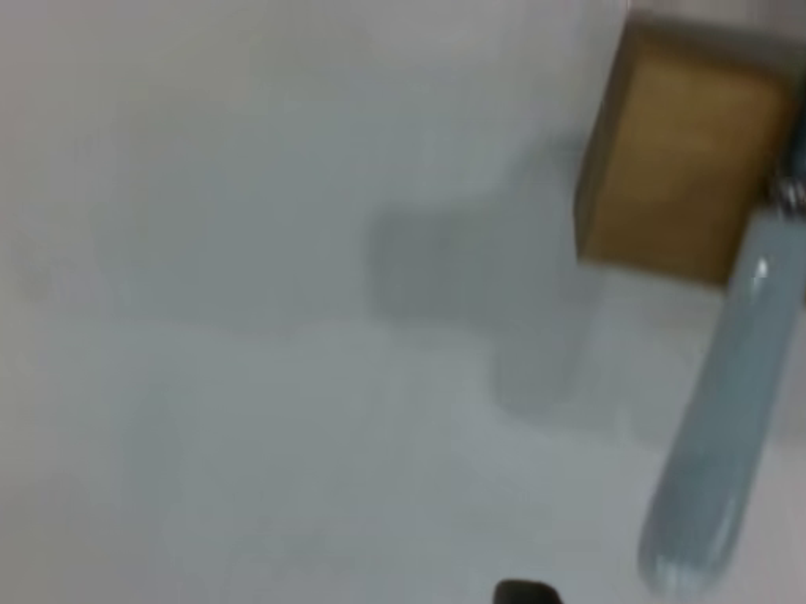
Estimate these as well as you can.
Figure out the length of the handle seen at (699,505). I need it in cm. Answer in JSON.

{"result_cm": 5.8}

